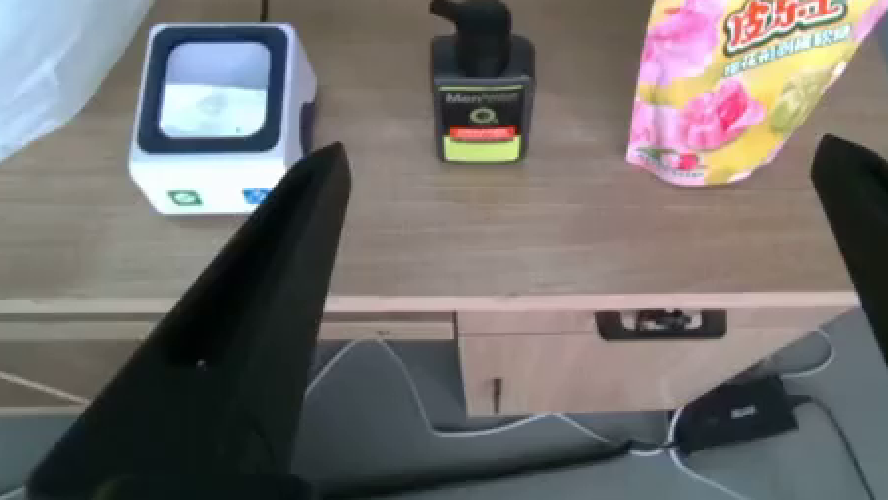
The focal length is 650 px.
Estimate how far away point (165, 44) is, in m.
0.420
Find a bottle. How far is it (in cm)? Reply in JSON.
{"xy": [482, 56], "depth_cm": 38.2}
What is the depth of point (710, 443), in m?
1.091
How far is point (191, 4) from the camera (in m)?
0.511
